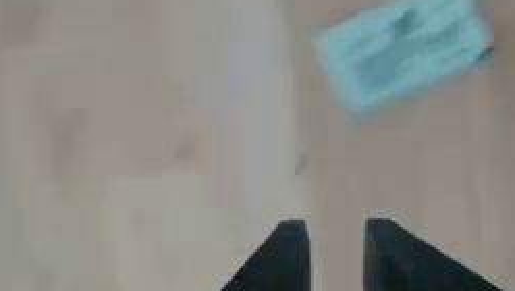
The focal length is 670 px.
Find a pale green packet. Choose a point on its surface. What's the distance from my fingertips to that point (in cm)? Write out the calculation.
Where the fingertips would meet: pixel (329, 240), depth ≈ 11.0 cm
Pale green packet: pixel (412, 42), depth ≈ 25.0 cm
Ahead = object depth − fingertip depth = 25.0 − 11.0 = 14.0 cm
Right of the fingertips ≈ 4.4 cm
Down from the fingertips ≈ -4.9 cm
Distance = √(ahead² + right² + down²) = √(14.0² + 4.4² + (-4.9)²) = 15.5 cm
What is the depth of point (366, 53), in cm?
25.5
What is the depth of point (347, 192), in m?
0.27
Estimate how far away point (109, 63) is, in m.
0.29
